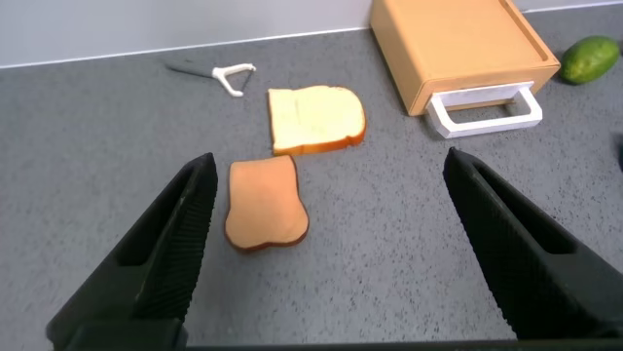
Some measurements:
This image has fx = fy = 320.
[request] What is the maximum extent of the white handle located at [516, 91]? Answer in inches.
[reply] 5.9 in
